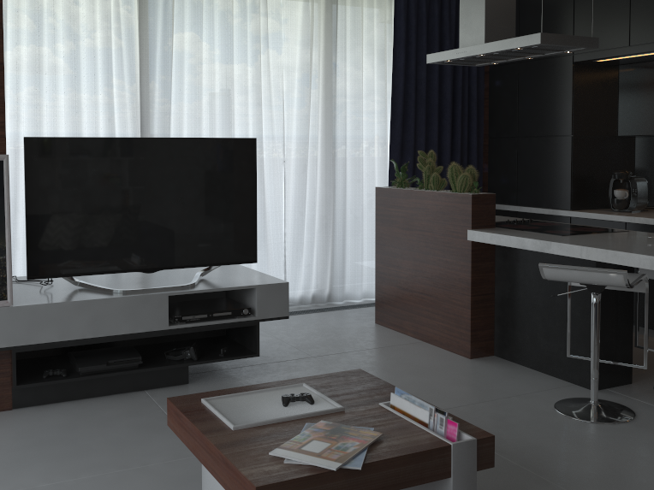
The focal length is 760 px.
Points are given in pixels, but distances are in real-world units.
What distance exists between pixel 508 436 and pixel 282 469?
4.93ft

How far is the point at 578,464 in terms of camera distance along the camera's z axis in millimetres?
3042

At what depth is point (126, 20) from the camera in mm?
5067

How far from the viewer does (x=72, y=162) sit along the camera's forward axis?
3.71 metres

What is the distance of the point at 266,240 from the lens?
570 centimetres

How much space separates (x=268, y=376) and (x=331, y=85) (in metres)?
2.60

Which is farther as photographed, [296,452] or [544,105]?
[544,105]

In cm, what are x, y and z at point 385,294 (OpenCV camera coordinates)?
(40, 34, 526)

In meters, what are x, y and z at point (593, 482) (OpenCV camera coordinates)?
(0.97, 0.87, 2.88)

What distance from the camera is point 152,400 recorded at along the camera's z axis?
3.72 meters

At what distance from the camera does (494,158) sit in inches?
254

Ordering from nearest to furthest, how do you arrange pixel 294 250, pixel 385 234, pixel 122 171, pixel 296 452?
pixel 296 452
pixel 122 171
pixel 385 234
pixel 294 250

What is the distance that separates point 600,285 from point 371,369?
4.58ft

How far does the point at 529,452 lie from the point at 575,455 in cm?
18

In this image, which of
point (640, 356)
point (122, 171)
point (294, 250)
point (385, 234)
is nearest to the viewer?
point (122, 171)

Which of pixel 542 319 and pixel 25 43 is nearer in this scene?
pixel 542 319

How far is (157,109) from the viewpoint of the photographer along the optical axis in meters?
5.25

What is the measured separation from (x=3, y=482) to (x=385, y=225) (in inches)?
120

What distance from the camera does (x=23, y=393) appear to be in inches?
141

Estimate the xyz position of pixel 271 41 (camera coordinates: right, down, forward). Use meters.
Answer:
(-0.41, -1.53, 5.58)

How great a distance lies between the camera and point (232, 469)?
2.17 meters

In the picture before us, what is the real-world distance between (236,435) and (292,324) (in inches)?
117

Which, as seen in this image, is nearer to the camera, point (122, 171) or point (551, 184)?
point (122, 171)
